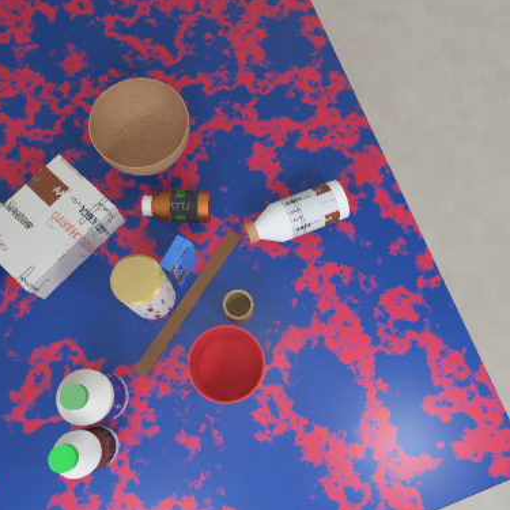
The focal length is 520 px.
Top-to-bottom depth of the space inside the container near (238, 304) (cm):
4.0 cm
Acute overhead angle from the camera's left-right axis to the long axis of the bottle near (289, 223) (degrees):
22°
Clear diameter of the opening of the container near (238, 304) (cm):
3.4 cm
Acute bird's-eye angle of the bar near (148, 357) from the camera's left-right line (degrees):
57°
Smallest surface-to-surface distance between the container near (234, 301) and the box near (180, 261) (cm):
6.9 cm
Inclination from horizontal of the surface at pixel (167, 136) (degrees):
1°
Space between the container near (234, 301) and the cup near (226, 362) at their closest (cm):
1.5 cm
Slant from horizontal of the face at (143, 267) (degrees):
1°
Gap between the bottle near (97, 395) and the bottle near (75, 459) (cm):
0.6 cm
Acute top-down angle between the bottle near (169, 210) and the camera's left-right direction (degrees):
1°
